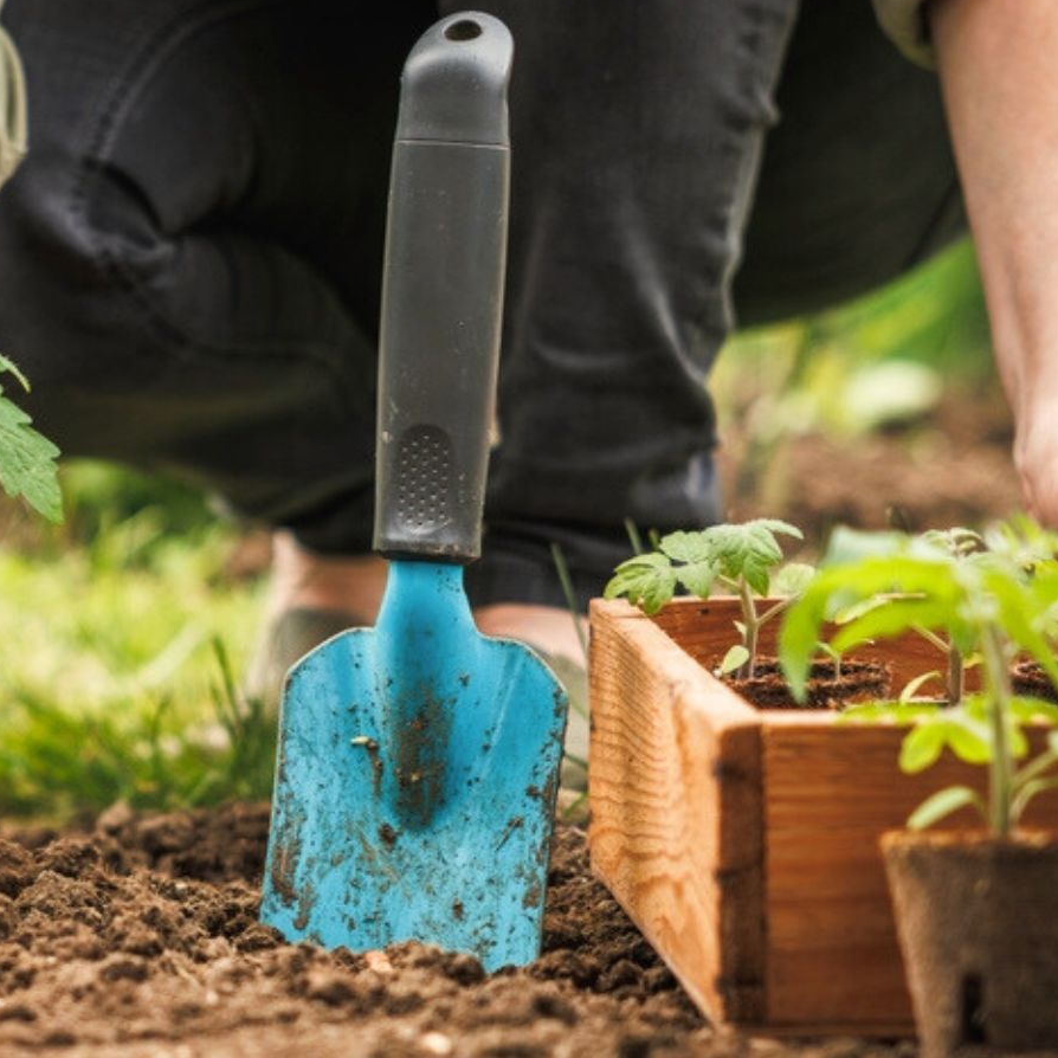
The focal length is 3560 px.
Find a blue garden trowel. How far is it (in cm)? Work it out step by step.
Location: (420, 677)
Endpoints: (406, 936), (460, 14)
Size in pixels = √((460 − 406)² + (936 − 14)²) = 924 px
Real size ≈ 29.3 cm
Distance = focal length × real size / size in pixels = 3560 × 29.3 / 924 = 112.9 cm
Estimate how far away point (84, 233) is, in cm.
146.6
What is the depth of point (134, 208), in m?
1.495
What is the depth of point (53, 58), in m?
1.493
